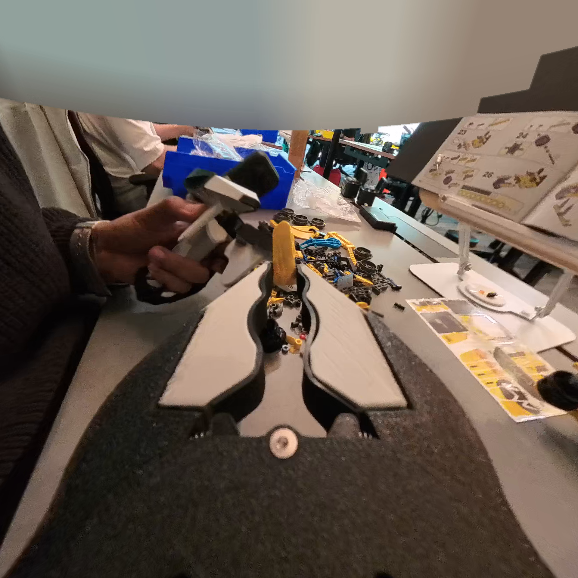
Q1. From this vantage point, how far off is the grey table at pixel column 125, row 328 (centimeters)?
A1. 25.0 cm or so.

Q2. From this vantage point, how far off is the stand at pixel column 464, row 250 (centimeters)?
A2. 44.8 cm or so.

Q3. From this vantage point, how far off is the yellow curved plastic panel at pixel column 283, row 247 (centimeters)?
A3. 14.2 cm or so.

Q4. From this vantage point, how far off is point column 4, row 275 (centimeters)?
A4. 17.3 cm or so.

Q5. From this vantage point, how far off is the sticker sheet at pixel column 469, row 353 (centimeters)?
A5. 30.9 cm or so.

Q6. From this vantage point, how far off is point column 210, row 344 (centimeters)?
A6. 8.1 cm or so.

